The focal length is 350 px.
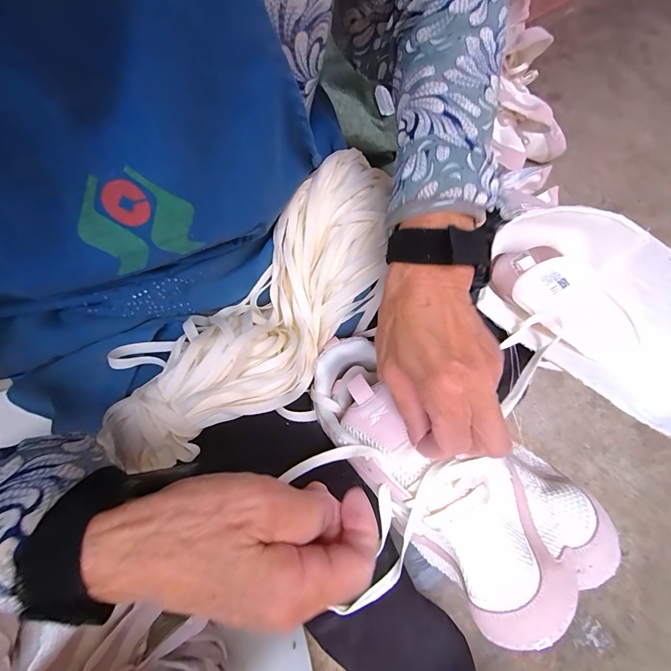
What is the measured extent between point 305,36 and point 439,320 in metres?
0.175

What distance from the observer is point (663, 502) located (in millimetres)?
568

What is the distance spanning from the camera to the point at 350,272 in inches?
11.51

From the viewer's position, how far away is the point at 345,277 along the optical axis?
0.293 metres

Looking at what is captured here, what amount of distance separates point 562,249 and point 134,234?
367 millimetres

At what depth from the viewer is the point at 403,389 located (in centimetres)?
22.3

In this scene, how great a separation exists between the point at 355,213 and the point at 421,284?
11.4cm

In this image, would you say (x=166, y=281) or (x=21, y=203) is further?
(x=166, y=281)

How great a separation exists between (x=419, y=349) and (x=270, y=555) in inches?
4.90

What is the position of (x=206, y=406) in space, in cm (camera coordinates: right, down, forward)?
(-8.9, 4.9, 24.1)

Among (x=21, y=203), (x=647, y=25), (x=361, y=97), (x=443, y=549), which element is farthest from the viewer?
(x=647, y=25)

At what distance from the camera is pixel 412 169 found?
21.1 cm

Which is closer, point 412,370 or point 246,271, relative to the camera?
point 412,370

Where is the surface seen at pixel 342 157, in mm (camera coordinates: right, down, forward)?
(6, -156, 303)

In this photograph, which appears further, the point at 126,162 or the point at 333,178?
the point at 333,178

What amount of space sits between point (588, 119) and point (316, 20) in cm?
116.2

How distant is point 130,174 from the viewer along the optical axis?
0.621 ft

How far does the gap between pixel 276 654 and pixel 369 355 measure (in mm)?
484

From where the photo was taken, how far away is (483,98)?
20.3cm

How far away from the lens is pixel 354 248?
0.290m

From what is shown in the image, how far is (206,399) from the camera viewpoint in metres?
0.240

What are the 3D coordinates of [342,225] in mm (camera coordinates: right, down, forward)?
(6, -93, 293)

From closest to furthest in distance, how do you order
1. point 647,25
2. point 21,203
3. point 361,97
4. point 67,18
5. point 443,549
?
1. point 67,18
2. point 21,203
3. point 443,549
4. point 361,97
5. point 647,25
